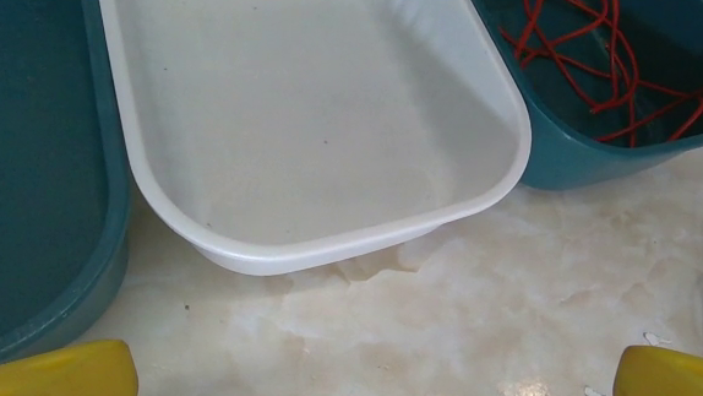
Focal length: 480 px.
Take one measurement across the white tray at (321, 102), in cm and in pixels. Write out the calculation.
Real span ≈ 16.2 cm
Edge pixels: (118, 95), (483, 27)
Apparent span = sqrt((483 - 118)^2 + (95 - 27)^2) = 371 px
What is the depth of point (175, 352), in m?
0.197
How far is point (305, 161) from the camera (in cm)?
24.8
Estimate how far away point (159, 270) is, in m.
0.210
